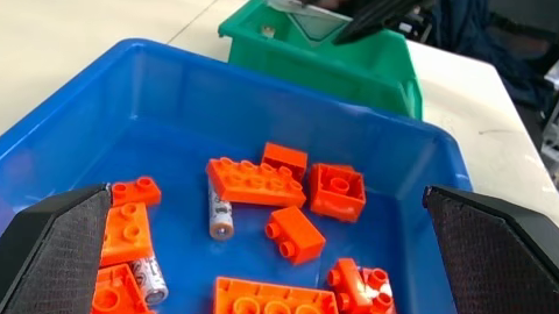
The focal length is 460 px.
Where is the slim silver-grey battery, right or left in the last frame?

left

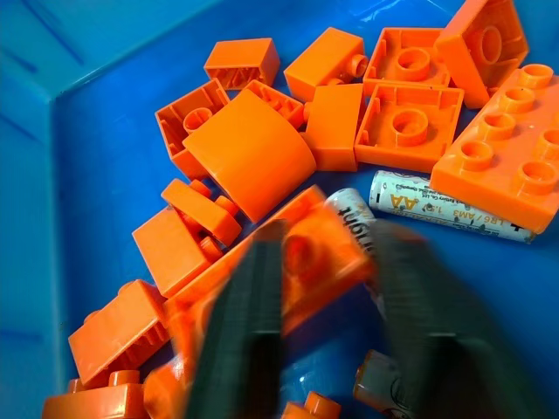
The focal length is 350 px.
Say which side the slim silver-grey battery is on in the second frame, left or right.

right

